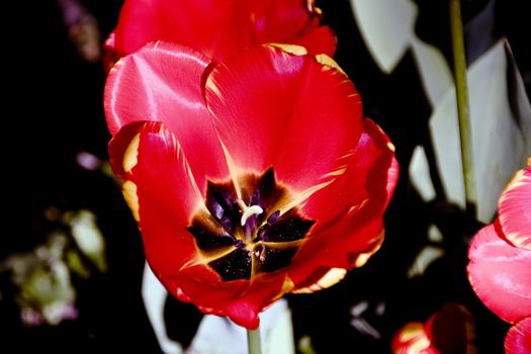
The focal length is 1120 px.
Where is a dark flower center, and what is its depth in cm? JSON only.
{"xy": [248, 228], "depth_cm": 36.4}
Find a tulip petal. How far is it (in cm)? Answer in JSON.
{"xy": [284, 114], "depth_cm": 33.5}
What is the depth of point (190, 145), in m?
0.346
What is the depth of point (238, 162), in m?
0.363
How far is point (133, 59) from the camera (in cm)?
31.7
